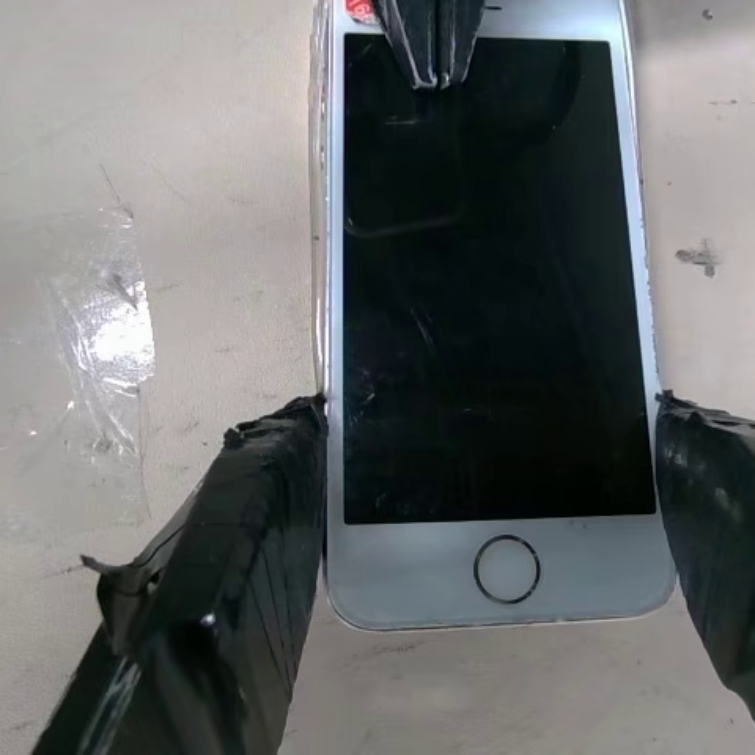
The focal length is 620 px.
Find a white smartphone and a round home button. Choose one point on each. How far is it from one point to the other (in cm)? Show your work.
White smartphone: pixel (486, 354), depth: about 10.1 cm
Round home button: pixel (507, 565), depth: about 9.5 cm
Difference across the image: about 3.3 cm
Depth difference = 10.1 - 9.5 = 0.6 cm
Total distance = sqrt(difference across the image^2 + depth difference^2) = sqrt(3.3^2 + 0.6^2) = 3.4 cm
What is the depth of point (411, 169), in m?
0.106
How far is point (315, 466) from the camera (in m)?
0.091
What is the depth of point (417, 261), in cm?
10.3
